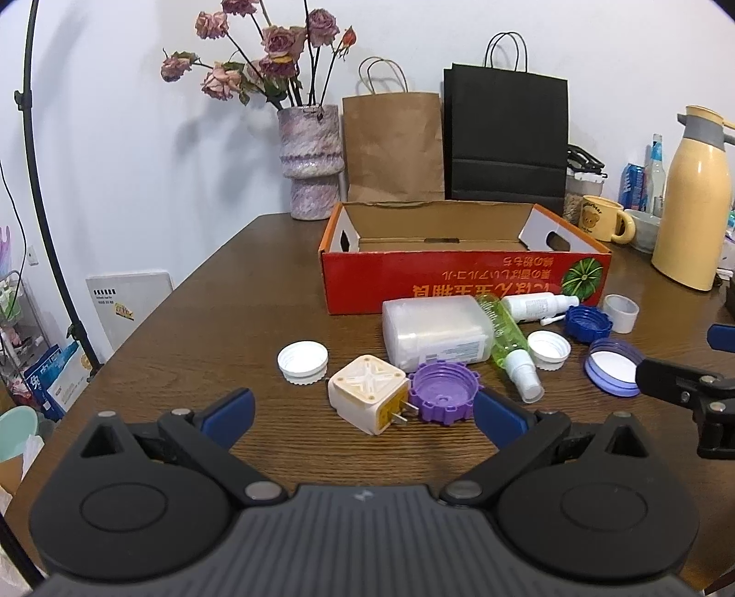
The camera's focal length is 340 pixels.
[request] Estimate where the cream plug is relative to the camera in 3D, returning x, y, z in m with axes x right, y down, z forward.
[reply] [0.002, 0.056, 0.216]
